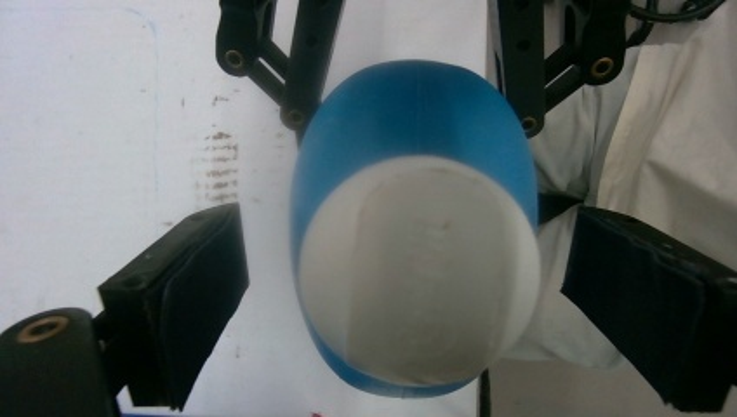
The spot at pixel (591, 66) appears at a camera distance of 0.084 metres.
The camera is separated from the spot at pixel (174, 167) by 0.348 metres.
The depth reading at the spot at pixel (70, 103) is 0.350 metres.
